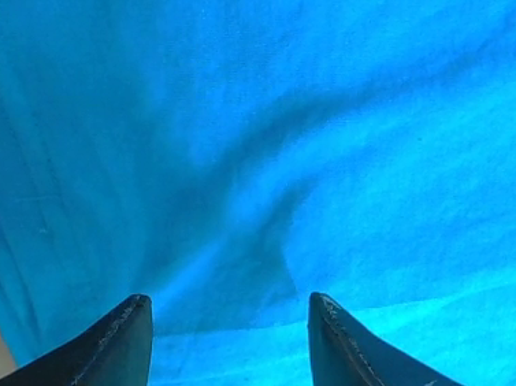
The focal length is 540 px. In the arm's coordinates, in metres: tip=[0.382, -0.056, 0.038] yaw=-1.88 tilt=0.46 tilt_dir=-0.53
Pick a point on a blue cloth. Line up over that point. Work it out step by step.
Blue cloth: pixel (227, 114)
Going straight down, the gripper lands at: (222, 275)
Error right in the image ≈ 0.003 m
Error up in the image ≈ 0.050 m
Image right, in the arm's axes = (cos(yaw), sin(yaw)) = (cos(-1.88), sin(-1.88)) = (-0.304, -0.953)
Image up, in the arm's axes = (-sin(yaw), cos(yaw)) = (0.953, -0.304)
Move = error right · image right + error up · image up = 0.003 · (-0.304, -0.953) + 0.050 · (0.953, -0.304) = (0.047, -0.018) m
New position = tip + move = (0.382, -0.056) + (0.047, -0.018) = (0.429, -0.074) m
Distance to move = √(0.047² + (-0.018)²) = 0.050 m
Already lined up (within 0.02 m)? 0.050 ≥ 0.02, so no
